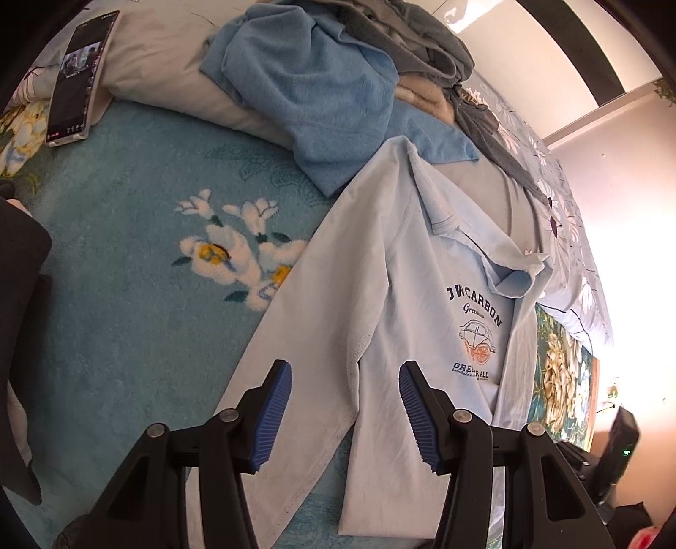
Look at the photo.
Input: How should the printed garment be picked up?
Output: Pinch the fabric gently at an edge and lift slowly so it doesn't snag or bunch up.
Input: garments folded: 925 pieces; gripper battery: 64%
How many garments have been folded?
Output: 925 pieces have been folded.
Input: The spot at (223, 150) nearer to the lens than the teal floral blanket at (126, 274)?
Output: no
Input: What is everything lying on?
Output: A teal blanket with a floral pattern
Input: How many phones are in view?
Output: There is one phone in view.
